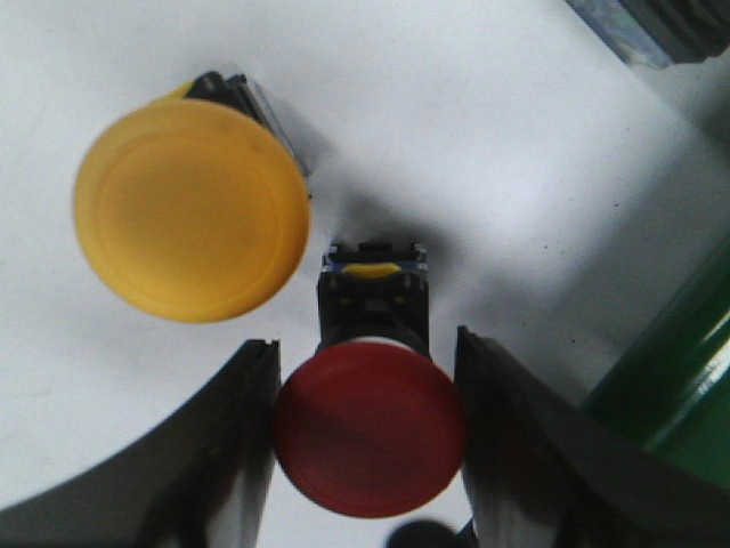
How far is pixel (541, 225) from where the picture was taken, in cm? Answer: Along the camera's viewing axis, pixel (541, 225) is 18.3 centimeters out.
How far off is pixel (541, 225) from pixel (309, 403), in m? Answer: Pixel (309, 403) and pixel (541, 225) are 0.110 meters apart.
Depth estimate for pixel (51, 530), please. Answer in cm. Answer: Pixel (51, 530) is at a depth of 5.6 centimeters.
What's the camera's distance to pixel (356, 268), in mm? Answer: In this image, the depth of pixel (356, 268) is roughly 148 millimeters.
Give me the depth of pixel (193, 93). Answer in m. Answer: Pixel (193, 93) has a depth from the camera of 0.121 meters.
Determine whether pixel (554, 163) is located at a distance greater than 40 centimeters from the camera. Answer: nope
